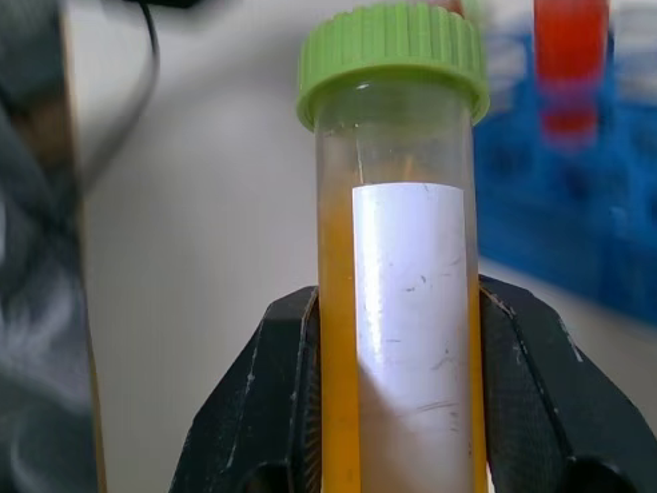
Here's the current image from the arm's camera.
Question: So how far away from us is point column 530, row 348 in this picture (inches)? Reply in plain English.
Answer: Looking through the camera, point column 530, row 348 is about 2.8 in away.

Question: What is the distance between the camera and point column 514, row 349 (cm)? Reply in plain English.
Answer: Point column 514, row 349 lies at roughly 7.3 cm from the camera.

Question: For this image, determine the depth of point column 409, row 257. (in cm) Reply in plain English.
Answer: In camera coordinates, point column 409, row 257 has a depth of 8.0 cm.

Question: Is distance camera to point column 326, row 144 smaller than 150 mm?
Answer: Yep

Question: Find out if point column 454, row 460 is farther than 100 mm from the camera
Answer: Nope

